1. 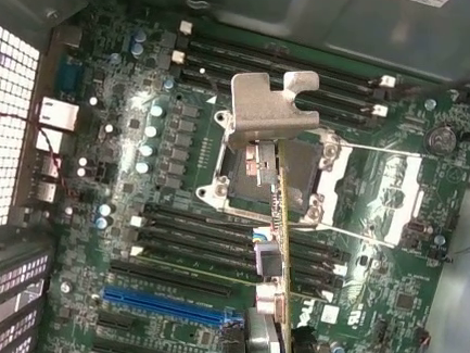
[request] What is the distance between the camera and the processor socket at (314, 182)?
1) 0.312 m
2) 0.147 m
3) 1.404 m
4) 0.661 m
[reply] 1)
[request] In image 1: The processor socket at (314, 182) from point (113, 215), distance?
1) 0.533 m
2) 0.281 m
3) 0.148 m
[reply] 3)
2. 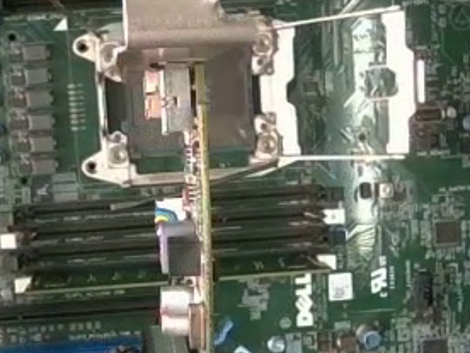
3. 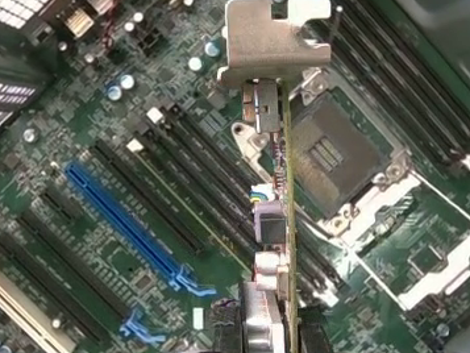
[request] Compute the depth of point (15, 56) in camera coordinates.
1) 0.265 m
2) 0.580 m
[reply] 1)
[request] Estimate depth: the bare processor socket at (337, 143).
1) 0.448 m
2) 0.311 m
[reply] 2)
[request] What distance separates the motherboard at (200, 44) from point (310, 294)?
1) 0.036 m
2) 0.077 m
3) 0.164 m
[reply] 3)
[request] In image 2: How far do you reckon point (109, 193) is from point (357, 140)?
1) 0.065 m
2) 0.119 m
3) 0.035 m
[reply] 2)
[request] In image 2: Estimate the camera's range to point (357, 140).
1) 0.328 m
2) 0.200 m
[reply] 1)
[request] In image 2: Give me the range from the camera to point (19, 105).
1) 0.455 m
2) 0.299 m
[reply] 2)
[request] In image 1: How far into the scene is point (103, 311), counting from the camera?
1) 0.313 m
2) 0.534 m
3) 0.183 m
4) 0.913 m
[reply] 1)
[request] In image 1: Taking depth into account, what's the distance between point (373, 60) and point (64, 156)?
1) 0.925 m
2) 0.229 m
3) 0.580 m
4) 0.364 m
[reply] 2)
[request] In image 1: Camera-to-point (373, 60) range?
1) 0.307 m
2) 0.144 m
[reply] 1)
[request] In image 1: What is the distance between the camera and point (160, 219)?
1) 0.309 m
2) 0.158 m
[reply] 1)
